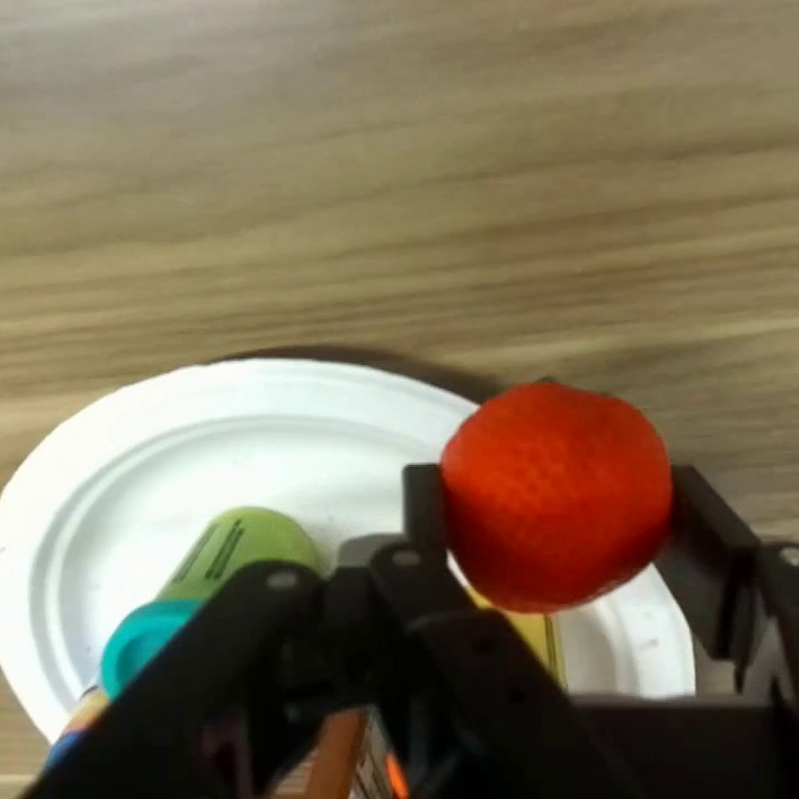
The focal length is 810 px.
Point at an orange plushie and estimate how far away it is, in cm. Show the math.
Location: (556, 469)
Endpoints: (446, 508), (671, 482)
Apparent size = sqrt((671 - 446)^2 + (508 - 482)^2) = 226 px
Physical size: about 4.2 cm
Distance from the camera = focal length * physical size / apparent size = 810 * 4.2 / 226 = 15.1 cm
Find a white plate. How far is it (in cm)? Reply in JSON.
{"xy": [290, 436], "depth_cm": 22.9}
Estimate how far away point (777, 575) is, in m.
0.120
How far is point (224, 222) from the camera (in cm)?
20.7
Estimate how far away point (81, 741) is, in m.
0.088
